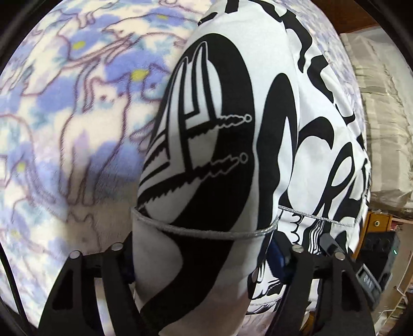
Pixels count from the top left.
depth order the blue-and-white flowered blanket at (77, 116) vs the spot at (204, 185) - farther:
The blue-and-white flowered blanket at (77, 116)
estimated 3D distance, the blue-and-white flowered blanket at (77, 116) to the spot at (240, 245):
14.2 cm
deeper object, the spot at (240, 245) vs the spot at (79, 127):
The spot at (79, 127)
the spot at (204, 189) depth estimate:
6.3 cm
